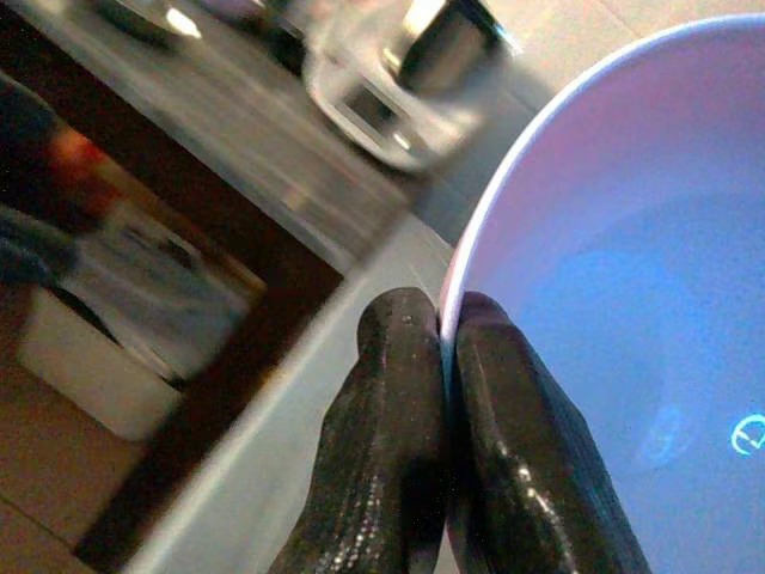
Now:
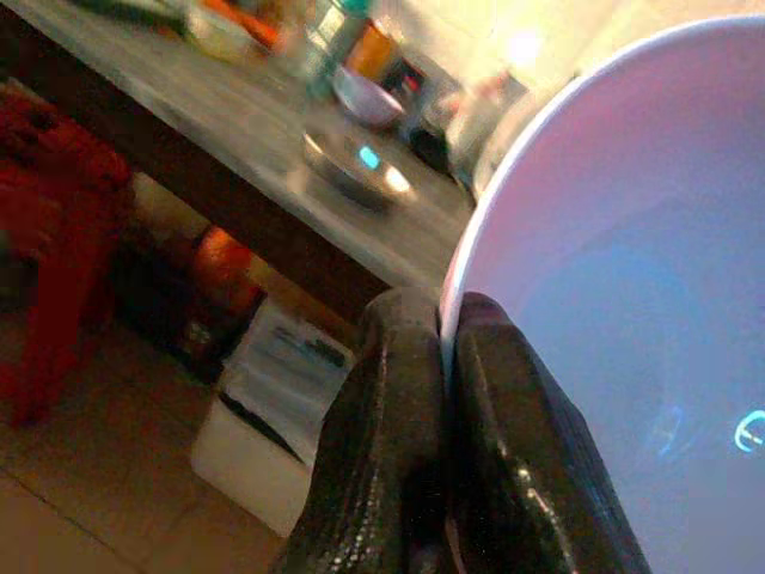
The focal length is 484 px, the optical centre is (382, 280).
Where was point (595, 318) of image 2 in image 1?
moved
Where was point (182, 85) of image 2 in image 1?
out of view
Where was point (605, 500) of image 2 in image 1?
on the gripper
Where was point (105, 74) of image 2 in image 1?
out of view
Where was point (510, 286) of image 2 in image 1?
moved
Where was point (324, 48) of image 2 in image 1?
out of view
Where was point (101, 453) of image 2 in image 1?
out of view
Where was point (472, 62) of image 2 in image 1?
out of view
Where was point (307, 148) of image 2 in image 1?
out of view
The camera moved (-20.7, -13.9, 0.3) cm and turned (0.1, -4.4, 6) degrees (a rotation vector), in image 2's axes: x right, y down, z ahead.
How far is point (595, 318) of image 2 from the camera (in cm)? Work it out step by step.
Same point in image 1: it moved, so can't triangulate
Depth ≈ 11.8 cm
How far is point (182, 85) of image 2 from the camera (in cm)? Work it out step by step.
Same point in image 1: out of view, so can't triangulate
Depth ≈ 54.6 cm
